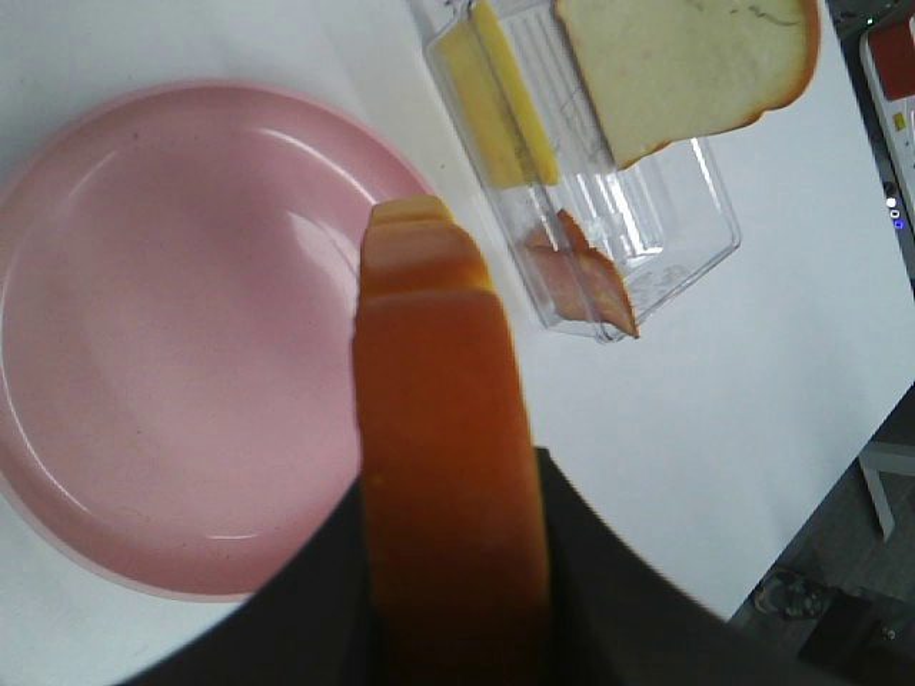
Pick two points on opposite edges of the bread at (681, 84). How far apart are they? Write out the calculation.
Real span ≈ 12.2 cm
Edges: (585, 84), (807, 84)
Span in the image = 807 - 585 = 222 px
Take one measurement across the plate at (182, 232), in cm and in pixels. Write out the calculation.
Real span ≈ 19.2 cm
Edges: (118, 578), (240, 83)
Span in the image = √((240 - 118)² + (578 - 83)²) = 510 px
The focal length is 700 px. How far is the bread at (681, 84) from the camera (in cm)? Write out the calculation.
Depth = focal length · real span / span in the image = 700 · 12.2 / 222 = 38.5 cm
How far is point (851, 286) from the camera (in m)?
0.595
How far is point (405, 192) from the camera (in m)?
0.330
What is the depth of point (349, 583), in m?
0.077
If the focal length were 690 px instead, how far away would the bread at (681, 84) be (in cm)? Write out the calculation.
Depth = focal length · real span / span in the image = 690 · 12.2 / 222 = 37.9 cm
